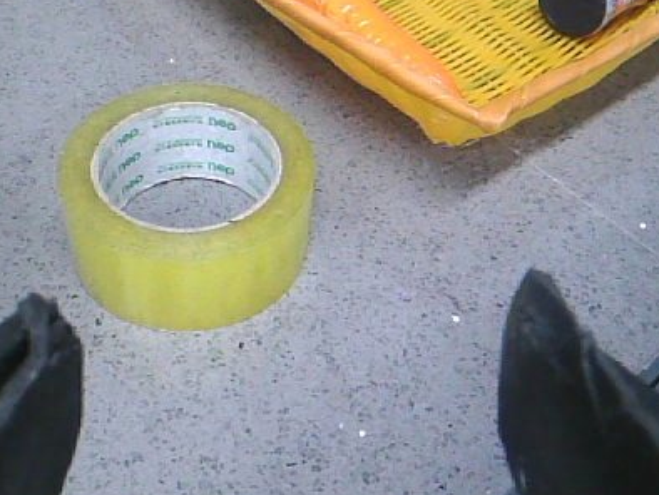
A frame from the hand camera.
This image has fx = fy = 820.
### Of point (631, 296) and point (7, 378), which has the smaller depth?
point (7, 378)

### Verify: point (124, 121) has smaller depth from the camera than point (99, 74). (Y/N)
Y

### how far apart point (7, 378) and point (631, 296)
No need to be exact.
13 inches

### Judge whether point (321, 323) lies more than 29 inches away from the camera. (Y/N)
N

